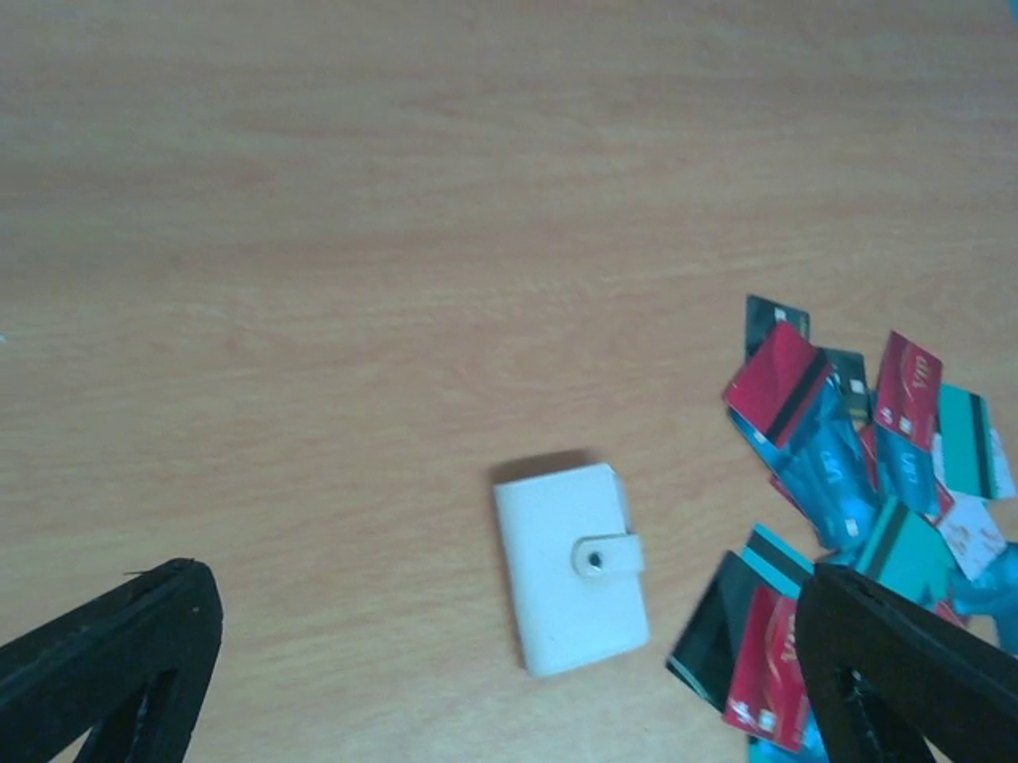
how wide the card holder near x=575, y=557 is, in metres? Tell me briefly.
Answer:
The width across the card holder near x=575, y=557 works out to 0.08 metres.
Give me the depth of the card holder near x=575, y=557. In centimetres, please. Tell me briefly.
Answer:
In this image, the depth of the card holder near x=575, y=557 is roughly 35 centimetres.
